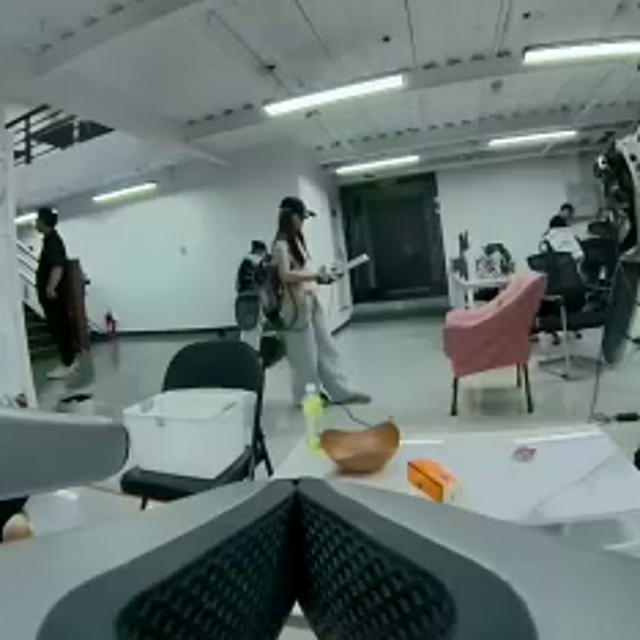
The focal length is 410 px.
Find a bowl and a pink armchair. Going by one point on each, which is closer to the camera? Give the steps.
Bowl: at (373, 455), depth ≈ 103.5 cm
Pink armchair: at (482, 337), depth ≈ 242.2 cm
Comparison: 103.5 < 242.2
Closer to the camera: bowl
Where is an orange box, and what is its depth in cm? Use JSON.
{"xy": [428, 480], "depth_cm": 87.2}
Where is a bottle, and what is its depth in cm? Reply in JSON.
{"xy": [313, 406], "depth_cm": 127.2}
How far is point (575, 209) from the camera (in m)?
4.97
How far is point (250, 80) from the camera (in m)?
3.68
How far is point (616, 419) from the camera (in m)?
1.91
